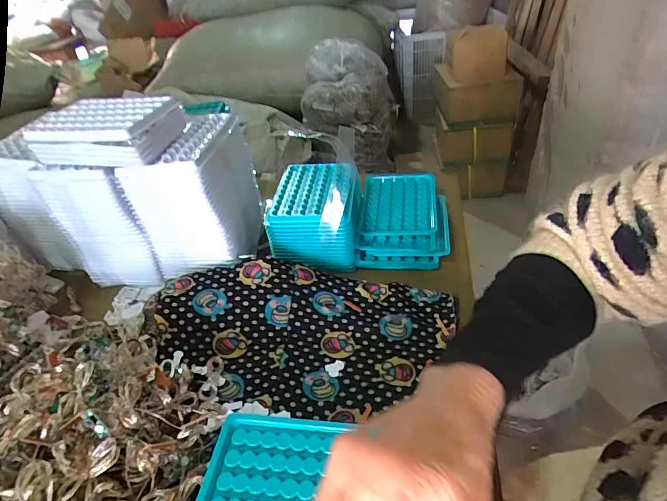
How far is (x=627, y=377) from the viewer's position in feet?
3.763

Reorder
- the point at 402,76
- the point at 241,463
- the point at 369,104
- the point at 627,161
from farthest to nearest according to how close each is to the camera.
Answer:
the point at 402,76, the point at 369,104, the point at 627,161, the point at 241,463

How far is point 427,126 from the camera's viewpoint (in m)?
2.581

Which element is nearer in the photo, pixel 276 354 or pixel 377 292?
pixel 276 354

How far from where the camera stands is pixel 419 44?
2554 millimetres

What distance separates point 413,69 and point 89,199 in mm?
2542

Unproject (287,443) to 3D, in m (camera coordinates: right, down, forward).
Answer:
(-0.034, 0.142, 0.303)

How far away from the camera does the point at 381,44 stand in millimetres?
2525

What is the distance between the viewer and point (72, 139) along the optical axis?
37.8cm

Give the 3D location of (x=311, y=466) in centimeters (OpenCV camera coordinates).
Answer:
(-1.6, 15.2, 28.9)

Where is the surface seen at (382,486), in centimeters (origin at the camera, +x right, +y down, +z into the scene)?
(2.1, 10.3, 17.9)

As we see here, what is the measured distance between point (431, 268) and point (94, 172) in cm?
36.4

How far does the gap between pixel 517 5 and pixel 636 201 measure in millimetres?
2555

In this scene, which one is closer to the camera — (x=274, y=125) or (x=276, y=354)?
(x=276, y=354)

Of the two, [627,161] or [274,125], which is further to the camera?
[274,125]

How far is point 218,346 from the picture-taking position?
39.7cm

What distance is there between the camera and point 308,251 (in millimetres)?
471

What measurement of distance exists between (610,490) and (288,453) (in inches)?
9.57

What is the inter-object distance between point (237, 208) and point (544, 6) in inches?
91.80

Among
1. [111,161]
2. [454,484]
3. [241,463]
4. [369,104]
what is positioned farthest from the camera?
[369,104]

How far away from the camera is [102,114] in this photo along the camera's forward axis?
410mm

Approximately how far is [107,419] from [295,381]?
0.147m

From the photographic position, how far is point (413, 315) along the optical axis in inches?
16.22
